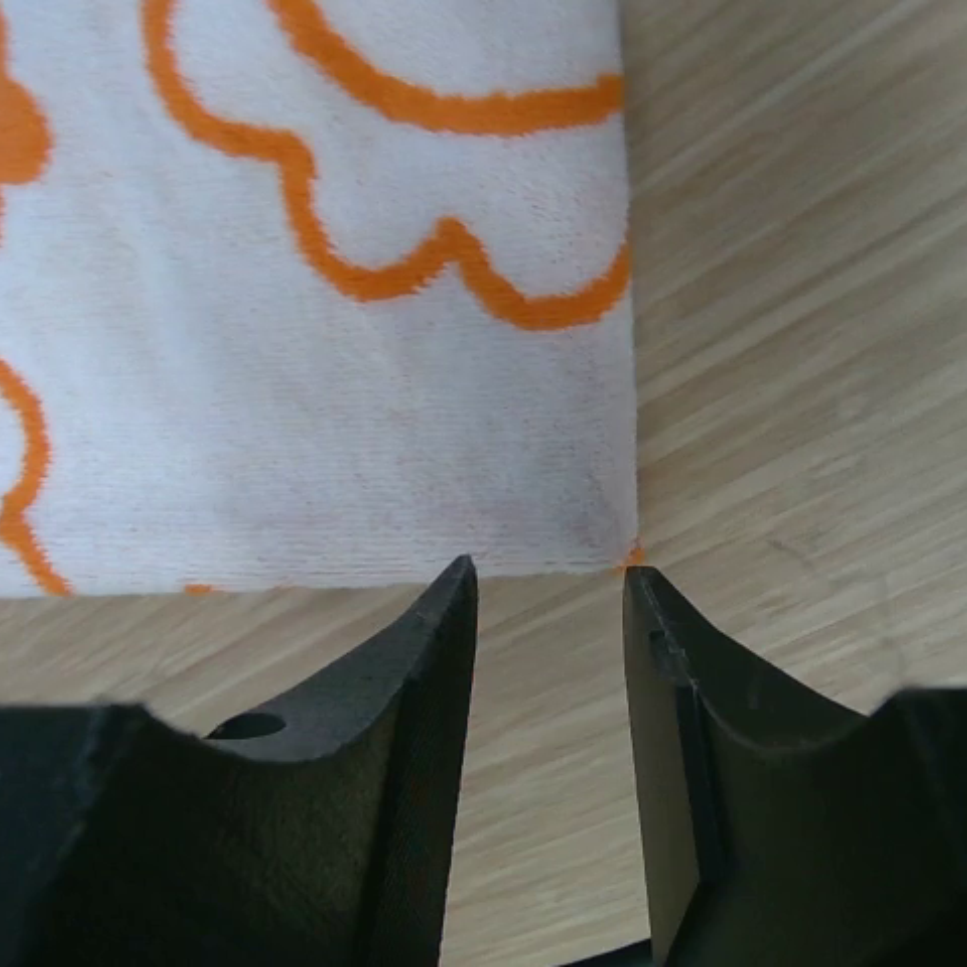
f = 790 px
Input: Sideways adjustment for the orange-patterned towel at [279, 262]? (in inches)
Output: Left 2 in.
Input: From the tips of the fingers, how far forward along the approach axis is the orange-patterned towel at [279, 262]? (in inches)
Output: 2 in.
